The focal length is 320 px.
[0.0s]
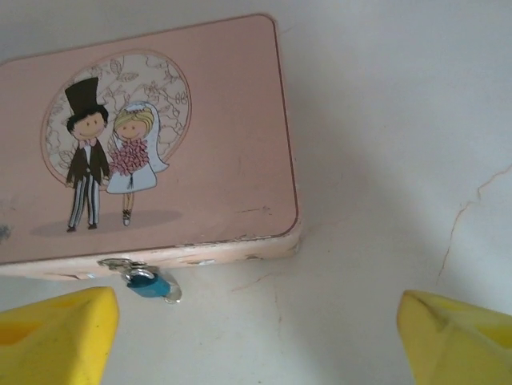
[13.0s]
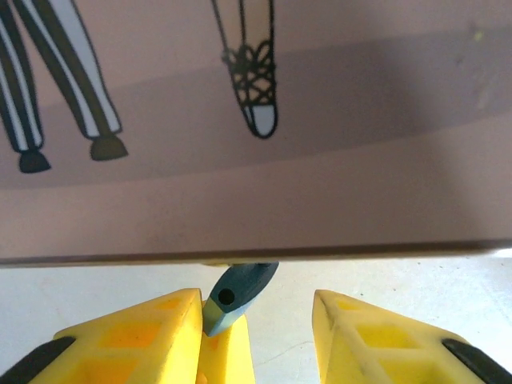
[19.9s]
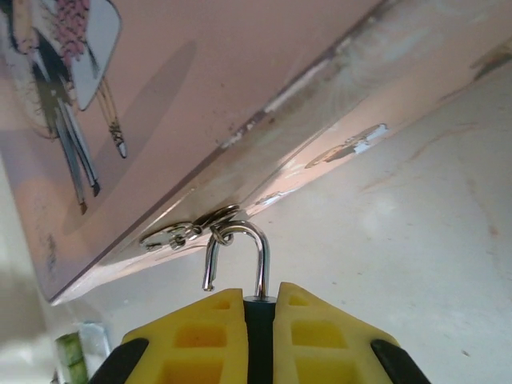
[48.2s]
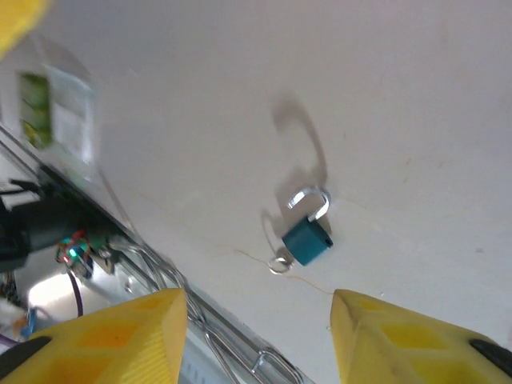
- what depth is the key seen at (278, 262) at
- 22.7 cm
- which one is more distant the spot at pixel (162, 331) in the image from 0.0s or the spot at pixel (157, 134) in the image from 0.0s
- The spot at pixel (162, 331) in the image from 0.0s
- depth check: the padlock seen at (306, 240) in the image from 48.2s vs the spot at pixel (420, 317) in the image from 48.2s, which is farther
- The padlock seen at (306, 240) in the image from 48.2s
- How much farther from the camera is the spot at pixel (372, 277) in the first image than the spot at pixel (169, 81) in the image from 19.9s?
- 18.1 cm
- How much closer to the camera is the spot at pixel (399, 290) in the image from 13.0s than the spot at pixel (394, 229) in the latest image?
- 3.2 cm
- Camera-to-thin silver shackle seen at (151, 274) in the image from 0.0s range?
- 22.9 cm
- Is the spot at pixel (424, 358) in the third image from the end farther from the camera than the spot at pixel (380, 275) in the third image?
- No
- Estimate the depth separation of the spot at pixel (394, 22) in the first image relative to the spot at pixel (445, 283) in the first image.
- 8.9 cm
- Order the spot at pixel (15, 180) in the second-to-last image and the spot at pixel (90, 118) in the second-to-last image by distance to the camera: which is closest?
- The spot at pixel (90, 118) in the second-to-last image
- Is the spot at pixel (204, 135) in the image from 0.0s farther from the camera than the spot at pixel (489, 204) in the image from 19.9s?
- Yes
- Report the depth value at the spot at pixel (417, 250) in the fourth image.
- 16.6 cm
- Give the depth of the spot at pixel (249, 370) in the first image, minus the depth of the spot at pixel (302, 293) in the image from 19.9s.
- 15.2 cm
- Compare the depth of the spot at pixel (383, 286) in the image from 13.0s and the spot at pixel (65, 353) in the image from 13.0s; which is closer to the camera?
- The spot at pixel (65, 353) in the image from 13.0s
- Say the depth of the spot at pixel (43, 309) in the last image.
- 63.7 cm
